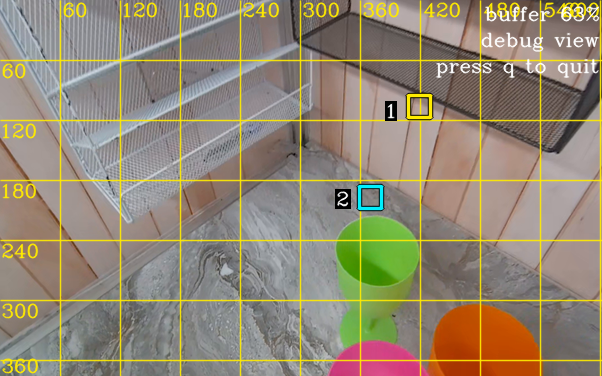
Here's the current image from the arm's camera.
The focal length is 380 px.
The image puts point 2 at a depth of 67cm.
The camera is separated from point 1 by 59cm.
